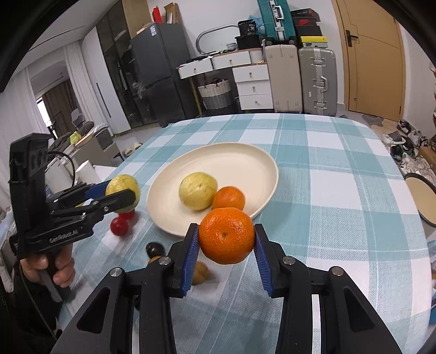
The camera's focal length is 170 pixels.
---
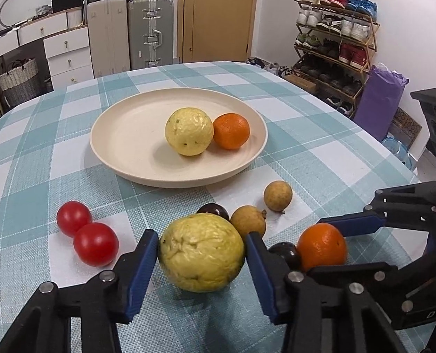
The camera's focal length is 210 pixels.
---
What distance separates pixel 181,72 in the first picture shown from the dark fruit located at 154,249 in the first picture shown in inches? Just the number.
85.7
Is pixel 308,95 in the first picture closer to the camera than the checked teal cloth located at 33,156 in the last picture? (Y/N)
N
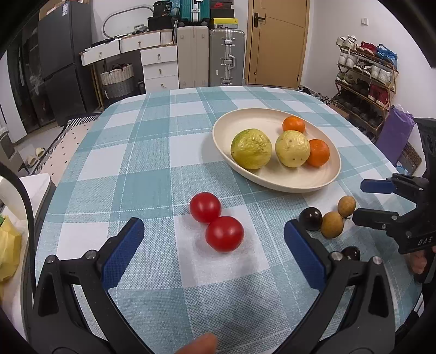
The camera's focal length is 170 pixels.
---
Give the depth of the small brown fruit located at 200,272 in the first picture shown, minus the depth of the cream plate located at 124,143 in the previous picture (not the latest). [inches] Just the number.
-3.8
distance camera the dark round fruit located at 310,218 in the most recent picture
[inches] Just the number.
6.7
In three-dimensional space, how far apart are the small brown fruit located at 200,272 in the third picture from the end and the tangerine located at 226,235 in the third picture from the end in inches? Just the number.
3.6
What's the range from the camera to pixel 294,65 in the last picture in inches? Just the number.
83.5
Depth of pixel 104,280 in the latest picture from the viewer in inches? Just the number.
2.1
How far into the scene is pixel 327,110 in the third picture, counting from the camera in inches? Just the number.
18.4
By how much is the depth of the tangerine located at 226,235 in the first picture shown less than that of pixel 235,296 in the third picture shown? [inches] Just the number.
1.1
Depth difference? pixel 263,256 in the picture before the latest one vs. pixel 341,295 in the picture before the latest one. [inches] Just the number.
1.1
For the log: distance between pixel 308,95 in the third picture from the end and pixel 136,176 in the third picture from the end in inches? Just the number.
67.4
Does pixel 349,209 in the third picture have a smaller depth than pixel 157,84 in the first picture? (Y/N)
Y
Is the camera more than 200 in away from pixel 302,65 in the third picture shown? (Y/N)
N
